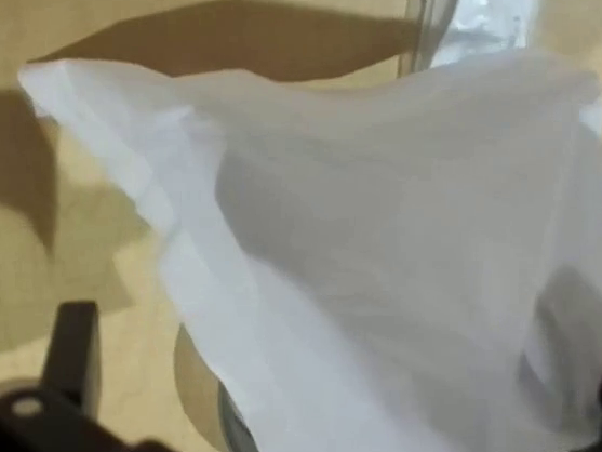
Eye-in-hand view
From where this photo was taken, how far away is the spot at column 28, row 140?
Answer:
About 12.3 inches
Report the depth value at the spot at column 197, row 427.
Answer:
About 16.9 inches
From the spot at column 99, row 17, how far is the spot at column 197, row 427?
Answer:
About 9.2 inches
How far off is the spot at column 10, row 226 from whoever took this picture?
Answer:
About 13.0 inches
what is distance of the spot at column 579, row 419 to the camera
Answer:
About 5.8 inches
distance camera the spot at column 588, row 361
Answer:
About 5.8 inches
